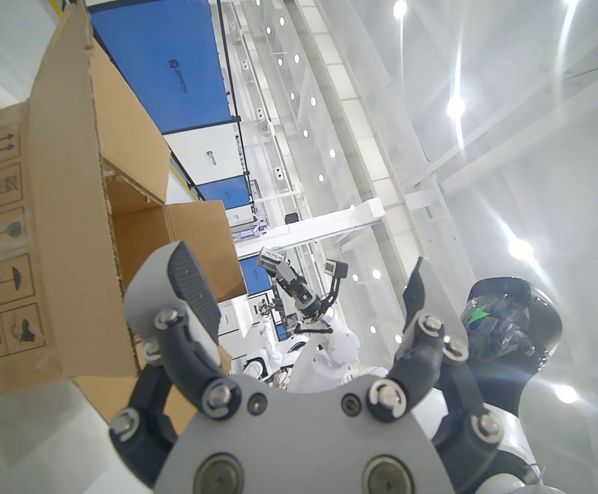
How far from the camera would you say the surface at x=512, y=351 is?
39.7 cm

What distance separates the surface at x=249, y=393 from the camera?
6.1 cm

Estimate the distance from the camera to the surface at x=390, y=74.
420.5 cm

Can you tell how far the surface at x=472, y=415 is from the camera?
6.1 cm

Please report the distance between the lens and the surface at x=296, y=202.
687.5 cm

